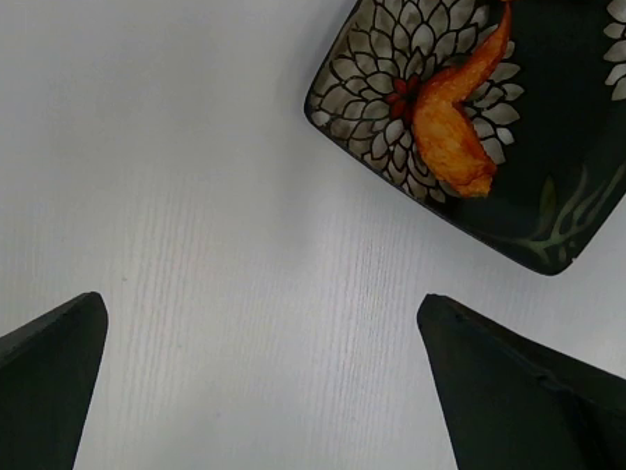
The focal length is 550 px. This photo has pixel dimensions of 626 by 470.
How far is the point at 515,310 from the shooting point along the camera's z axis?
363 millimetres

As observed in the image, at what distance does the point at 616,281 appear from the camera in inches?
14.37

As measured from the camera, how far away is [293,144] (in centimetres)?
34.4

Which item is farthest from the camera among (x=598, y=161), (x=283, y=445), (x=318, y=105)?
(x=283, y=445)

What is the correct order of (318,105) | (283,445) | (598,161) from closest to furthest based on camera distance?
(318,105), (598,161), (283,445)

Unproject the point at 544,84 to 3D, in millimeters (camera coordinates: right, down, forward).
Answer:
(141, -92, 342)

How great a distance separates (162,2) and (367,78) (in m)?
0.135

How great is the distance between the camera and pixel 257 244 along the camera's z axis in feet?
1.145

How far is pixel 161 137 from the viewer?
33.8 cm

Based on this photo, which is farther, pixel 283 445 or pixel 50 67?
pixel 283 445

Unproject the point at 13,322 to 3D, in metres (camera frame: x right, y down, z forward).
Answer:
(-0.198, 0.058, 0.344)

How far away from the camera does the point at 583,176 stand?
13.47 inches

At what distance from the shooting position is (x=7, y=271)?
34.1cm

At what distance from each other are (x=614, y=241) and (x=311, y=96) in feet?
0.712

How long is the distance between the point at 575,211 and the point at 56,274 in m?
0.329

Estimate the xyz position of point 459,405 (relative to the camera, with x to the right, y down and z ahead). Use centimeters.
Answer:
(3.3, 3.9, 12.6)

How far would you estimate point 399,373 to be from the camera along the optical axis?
0.363 metres

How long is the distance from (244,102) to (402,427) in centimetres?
23.7

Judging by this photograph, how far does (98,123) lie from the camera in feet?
1.098

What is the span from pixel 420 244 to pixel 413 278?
22mm

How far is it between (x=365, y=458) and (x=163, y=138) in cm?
25.0

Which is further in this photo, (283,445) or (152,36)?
(283,445)
